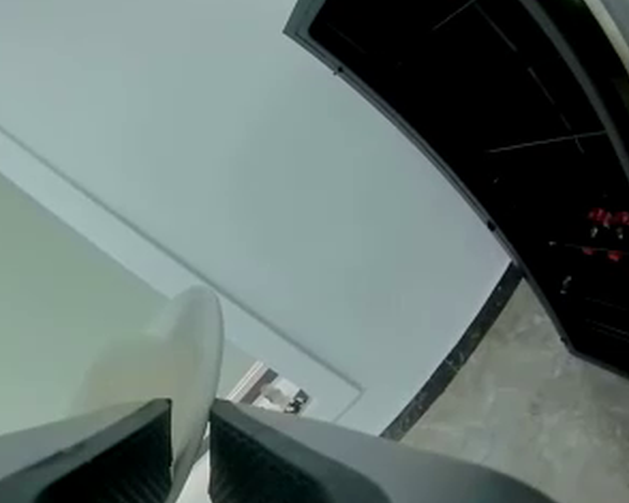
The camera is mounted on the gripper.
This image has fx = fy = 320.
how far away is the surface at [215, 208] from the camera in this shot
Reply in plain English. The surface at [215, 208] sits 770 millimeters from the camera.
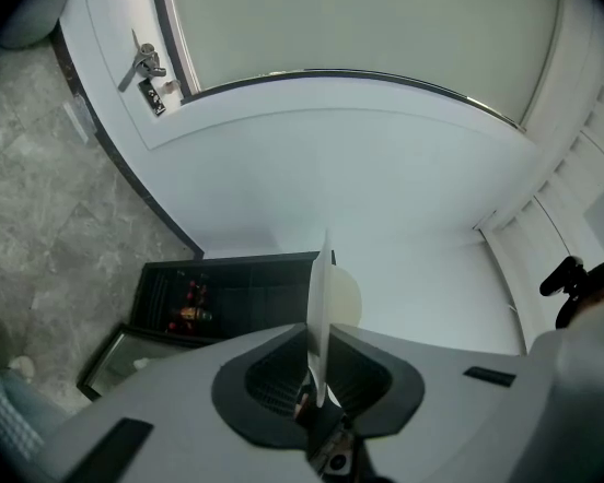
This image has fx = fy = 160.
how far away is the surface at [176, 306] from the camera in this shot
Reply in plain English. The surface at [176, 306] sits 725 millimeters from the camera.
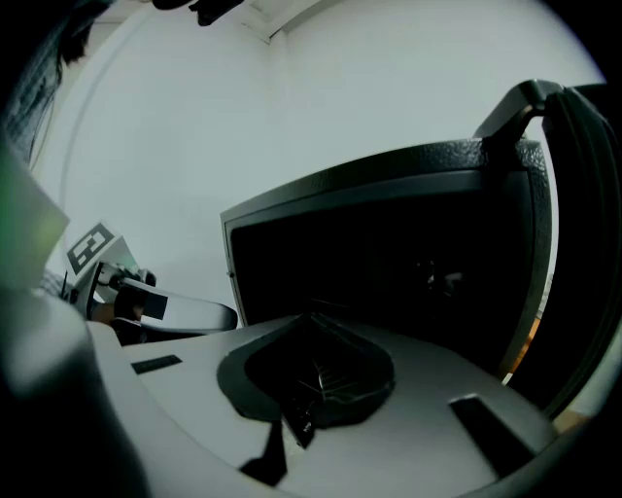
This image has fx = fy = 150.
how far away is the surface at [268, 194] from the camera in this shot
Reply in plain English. The surface at [268, 194] sits 148 millimeters from the camera.
